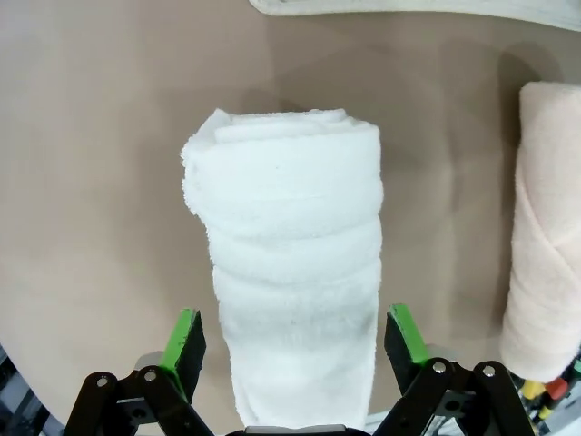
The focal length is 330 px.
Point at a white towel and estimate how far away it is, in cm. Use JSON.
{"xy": [291, 272], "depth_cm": 12.3}
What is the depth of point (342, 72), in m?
0.17
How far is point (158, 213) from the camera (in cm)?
18.8
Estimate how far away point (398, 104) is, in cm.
17.4
